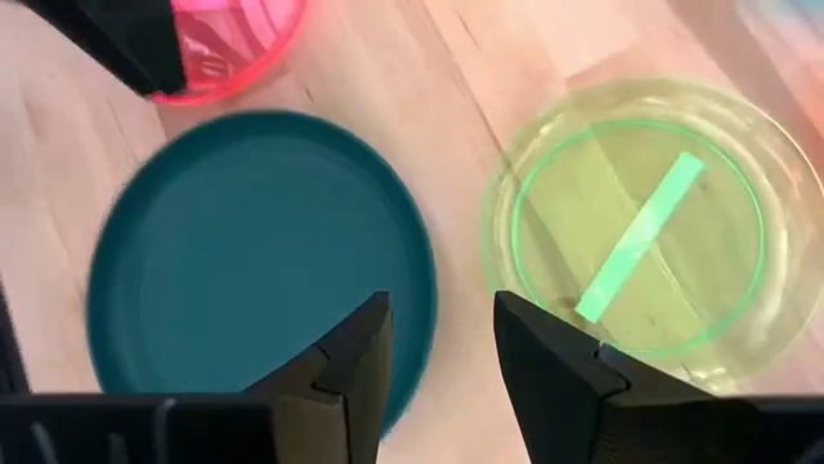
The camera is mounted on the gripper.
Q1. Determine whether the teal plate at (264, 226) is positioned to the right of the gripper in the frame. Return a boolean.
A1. false

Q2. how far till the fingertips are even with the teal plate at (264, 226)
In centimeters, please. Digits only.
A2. 13.2

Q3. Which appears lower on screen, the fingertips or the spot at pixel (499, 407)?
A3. the spot at pixel (499, 407)

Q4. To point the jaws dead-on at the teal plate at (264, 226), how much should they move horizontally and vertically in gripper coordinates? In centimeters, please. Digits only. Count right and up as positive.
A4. [-9.5, -2.4]

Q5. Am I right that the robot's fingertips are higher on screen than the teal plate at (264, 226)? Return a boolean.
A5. false

